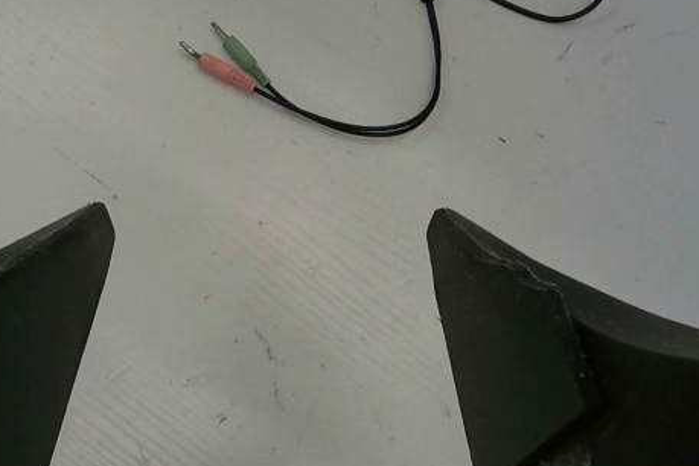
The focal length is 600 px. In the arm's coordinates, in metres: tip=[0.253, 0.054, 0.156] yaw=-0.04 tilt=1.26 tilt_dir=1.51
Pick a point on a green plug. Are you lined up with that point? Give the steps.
Green plug: at (238, 52)
Spot straight below the gripper: (259, 299)
Offset right in the image ≈ -0.015 m
Offset up in the image ≈ 0.127 m
Image right, in the arm's axes = (cos(yaw), sin(yaw)) = (cos(-0.04), sin(-0.04)) = (0.999, -0.040)
Image up, in the arm's axes = (-sin(yaw), cos(yaw)) = (0.040, 0.999)
Move = offset right × image right + offset up × image up = -0.015 × (0.999, -0.040) + 0.127 × (0.040, 0.999) = (-0.010, 0.127) m
Goal = tip + move = (0.253, 0.054) + (-0.010, 0.127) = (0.243, 0.181) m
Distance to move = √((-0.010)² + 0.127²) = 0.127 m
Lined up (within 0.02 m)? 0.127 ≥ 0.02, so no
